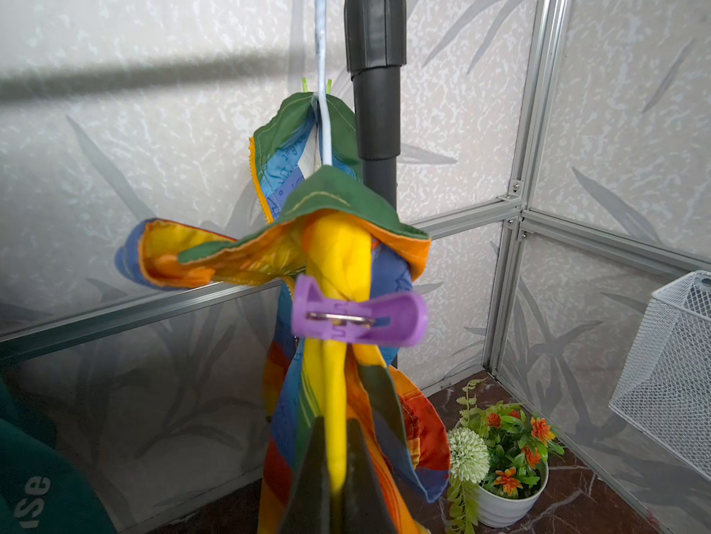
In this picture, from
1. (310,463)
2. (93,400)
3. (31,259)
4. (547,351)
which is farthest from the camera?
(547,351)

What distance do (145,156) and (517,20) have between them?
55.2cm

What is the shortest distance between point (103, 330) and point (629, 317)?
75.3 centimetres

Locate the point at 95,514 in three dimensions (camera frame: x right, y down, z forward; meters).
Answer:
(-0.239, 0.212, 0.266)

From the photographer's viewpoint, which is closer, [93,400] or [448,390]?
[93,400]

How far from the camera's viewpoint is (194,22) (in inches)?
12.20

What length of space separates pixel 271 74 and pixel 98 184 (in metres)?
0.232

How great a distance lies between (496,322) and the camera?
721mm

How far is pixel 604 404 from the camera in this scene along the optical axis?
56.1 centimetres

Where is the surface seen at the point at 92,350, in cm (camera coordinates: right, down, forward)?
(-35.5, 10.5, 38.9)

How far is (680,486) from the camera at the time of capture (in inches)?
19.05

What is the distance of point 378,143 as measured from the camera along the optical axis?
0.174 meters

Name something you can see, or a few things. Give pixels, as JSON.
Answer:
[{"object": "green clothespin", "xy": [305, 85]}, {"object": "rainbow-striped jacket", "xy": [333, 250]}, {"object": "white hanger", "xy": [325, 134]}, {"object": "purple clothespin", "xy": [357, 318]}]

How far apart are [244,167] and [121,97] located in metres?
0.138

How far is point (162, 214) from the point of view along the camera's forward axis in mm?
365

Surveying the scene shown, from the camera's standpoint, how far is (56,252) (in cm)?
33.4

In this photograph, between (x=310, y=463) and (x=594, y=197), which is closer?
(x=310, y=463)

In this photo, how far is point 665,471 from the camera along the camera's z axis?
49.6cm
